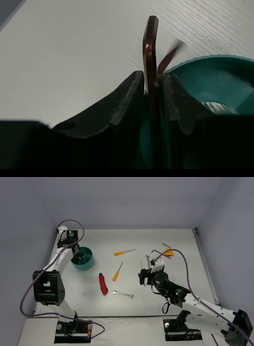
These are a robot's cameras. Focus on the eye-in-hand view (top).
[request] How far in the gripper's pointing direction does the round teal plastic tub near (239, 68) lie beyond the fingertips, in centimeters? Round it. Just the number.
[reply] 4
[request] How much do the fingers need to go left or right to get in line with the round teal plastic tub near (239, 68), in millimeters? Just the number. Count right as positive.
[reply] 69
